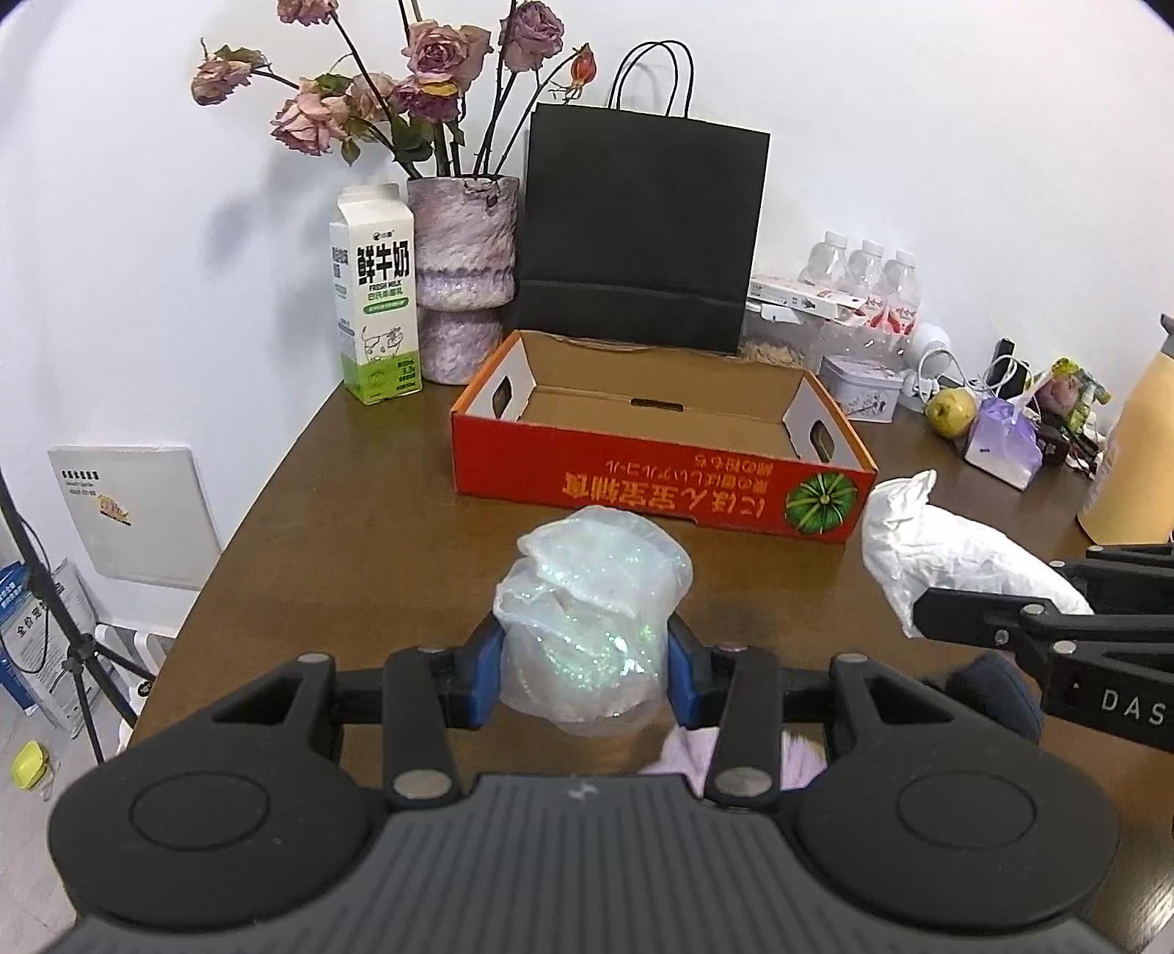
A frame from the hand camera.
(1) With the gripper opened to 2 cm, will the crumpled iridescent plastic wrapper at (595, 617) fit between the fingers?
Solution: no
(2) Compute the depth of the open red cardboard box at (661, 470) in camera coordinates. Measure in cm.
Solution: 39.1 cm
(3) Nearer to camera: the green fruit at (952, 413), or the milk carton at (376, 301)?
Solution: the milk carton
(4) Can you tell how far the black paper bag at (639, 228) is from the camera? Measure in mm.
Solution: 532 mm
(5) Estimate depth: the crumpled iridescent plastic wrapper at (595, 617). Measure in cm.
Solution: 12.1 cm
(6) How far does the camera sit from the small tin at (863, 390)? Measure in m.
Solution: 0.618 m
